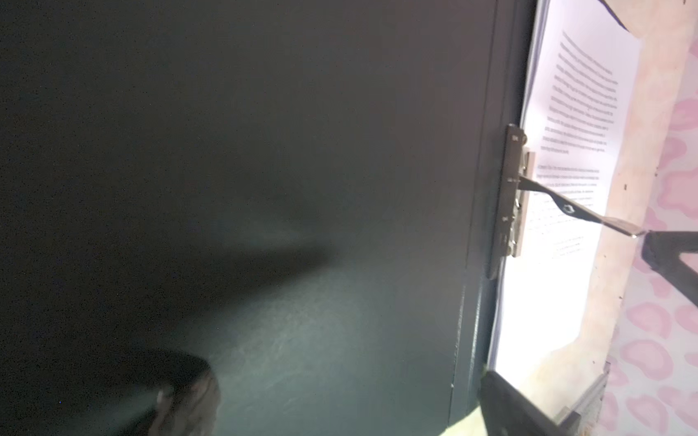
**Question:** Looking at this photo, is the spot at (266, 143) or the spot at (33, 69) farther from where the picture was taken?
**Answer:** spot at (266, 143)

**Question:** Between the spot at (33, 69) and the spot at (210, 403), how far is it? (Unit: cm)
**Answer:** 9.3

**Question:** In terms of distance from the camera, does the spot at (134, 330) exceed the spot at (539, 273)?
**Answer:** no

